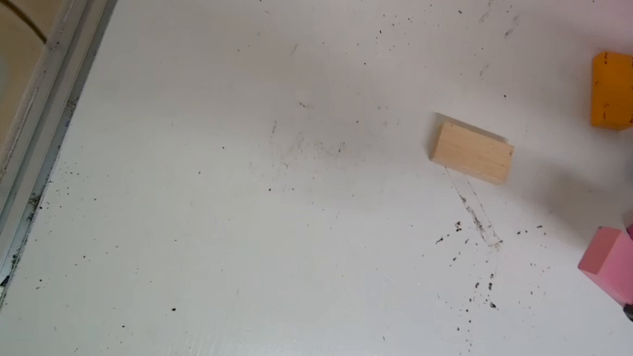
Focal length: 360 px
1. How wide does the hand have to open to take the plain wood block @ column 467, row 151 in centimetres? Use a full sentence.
The width of the plain wood block @ column 467, row 151 is 3.1 cm.
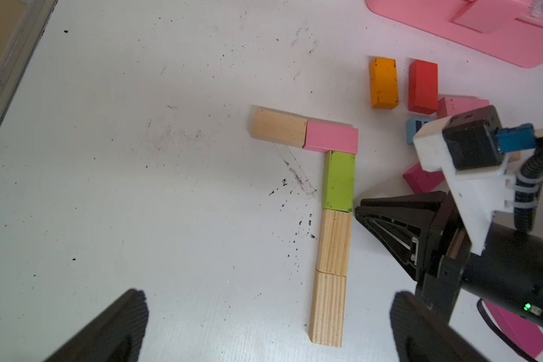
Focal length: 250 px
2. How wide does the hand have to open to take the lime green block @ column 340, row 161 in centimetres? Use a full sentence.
The width of the lime green block @ column 340, row 161 is 3.1 cm.
